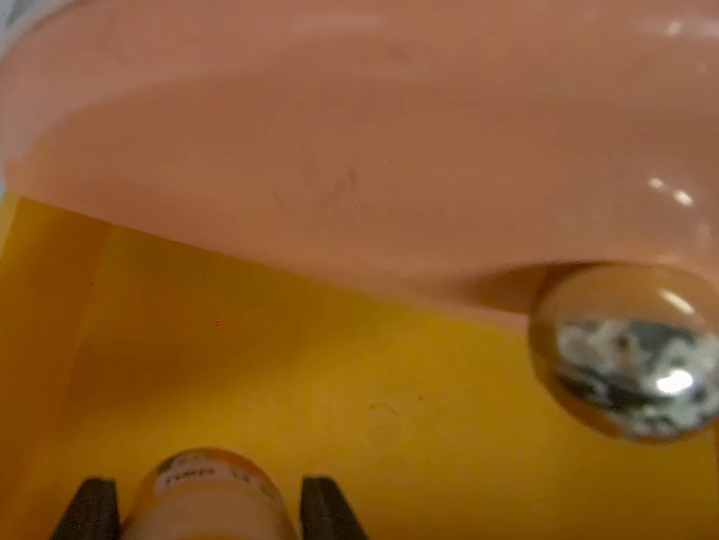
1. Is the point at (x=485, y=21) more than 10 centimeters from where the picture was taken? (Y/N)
N.
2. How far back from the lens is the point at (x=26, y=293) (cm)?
11.5 centimeters.
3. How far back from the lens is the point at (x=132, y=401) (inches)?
6.6 inches.
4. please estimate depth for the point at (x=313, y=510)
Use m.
0.092 meters.
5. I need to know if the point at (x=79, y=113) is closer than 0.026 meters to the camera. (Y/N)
N.
